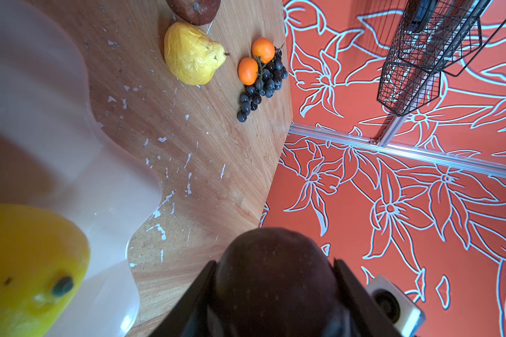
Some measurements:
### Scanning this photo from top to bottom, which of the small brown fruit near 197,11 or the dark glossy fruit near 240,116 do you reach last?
The dark glossy fruit

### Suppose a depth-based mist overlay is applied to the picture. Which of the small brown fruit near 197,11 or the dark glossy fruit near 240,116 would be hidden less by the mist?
The small brown fruit

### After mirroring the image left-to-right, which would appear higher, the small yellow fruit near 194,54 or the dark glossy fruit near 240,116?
The small yellow fruit

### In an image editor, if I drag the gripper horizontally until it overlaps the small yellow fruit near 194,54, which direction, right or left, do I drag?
Left

